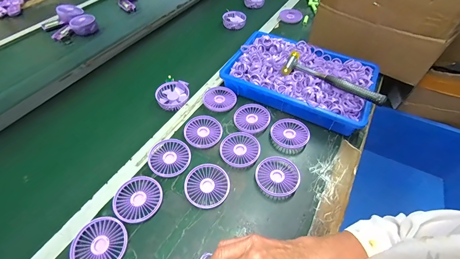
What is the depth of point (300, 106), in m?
0.58
